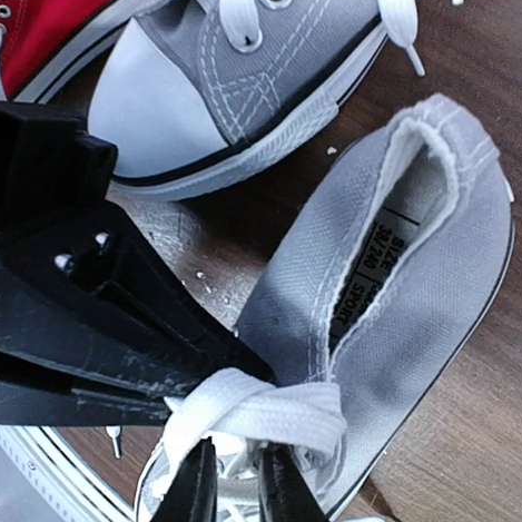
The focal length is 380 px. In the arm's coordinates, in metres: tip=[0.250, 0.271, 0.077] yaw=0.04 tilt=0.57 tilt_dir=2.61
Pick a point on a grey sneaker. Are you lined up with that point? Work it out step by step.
Grey sneaker: at (219, 81)
Going straight down, the gripper lands at: (237, 454)
Error right in the image ≈ -0.014 m
Error up in the image ≈ 0.103 m
Image right, in the arm's axes = (cos(yaw), sin(yaw)) = (cos(0.04), sin(0.04)) = (0.999, 0.040)
Image up, in the arm's axes = (-sin(yaw), cos(yaw)) = (-0.040, 0.999)
Move = error right × image right + error up × image up = -0.014 × (0.999, 0.040) + 0.103 × (-0.040, 0.999) = (-0.018, 0.102) m
Target = tip + move = (0.250, 0.271) + (-0.018, 0.102) = (0.232, 0.373) m
Length of the move = √((-0.018)² + 0.102²) = 0.104 m
Lined up (within 0.02 m)? 0.104 ≥ 0.02, so no
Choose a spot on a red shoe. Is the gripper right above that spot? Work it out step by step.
Red shoe: at (19, 42)
Going straight down, the gripper lands at: (237, 454)
Error right in the image ≈ -0.143 m
Error up in the image ≈ 0.162 m
Image right, in the arm's axes = (cos(yaw), sin(yaw)) = (cos(0.04), sin(0.04)) = (0.999, 0.040)
Image up, in the arm's axes = (-sin(yaw), cos(yaw)) = (-0.040, 0.999)
Move = error right × image right + error up × image up = -0.143 × (0.999, 0.040) + 0.162 × (-0.040, 0.999) = (-0.149, 0.156) m
Target = tip + move = (0.250, 0.271) + (-0.149, 0.156) = (0.101, 0.427) m
Length of the move = √((-0.149)² + 0.156²) = 0.216 m
Lined up (within 0.02 m)? 0.216 ≥ 0.02, so no
